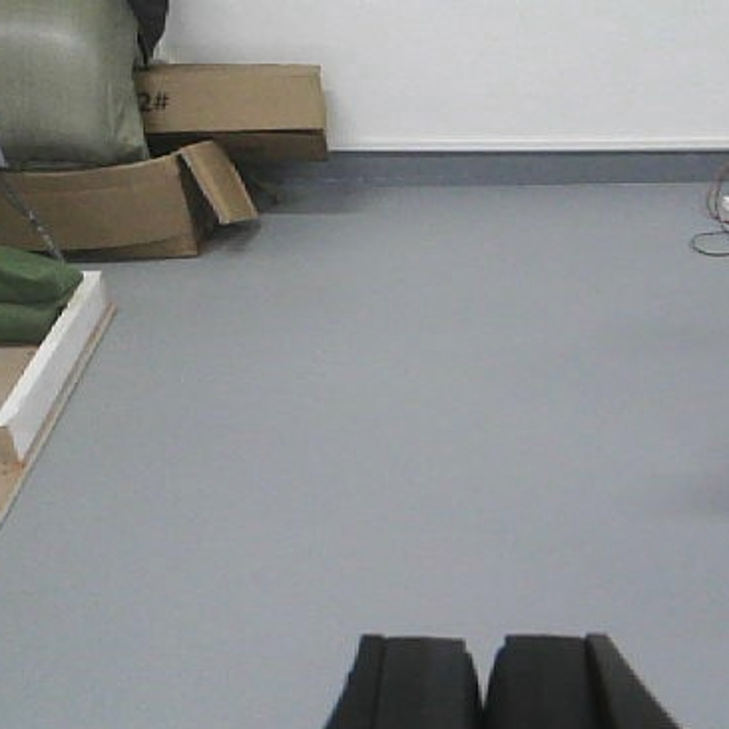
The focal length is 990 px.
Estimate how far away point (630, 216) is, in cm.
287.7
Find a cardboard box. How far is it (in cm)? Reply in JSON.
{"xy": [259, 110], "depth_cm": 263.2}
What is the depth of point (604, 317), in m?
2.305
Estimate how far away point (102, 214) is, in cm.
243.3
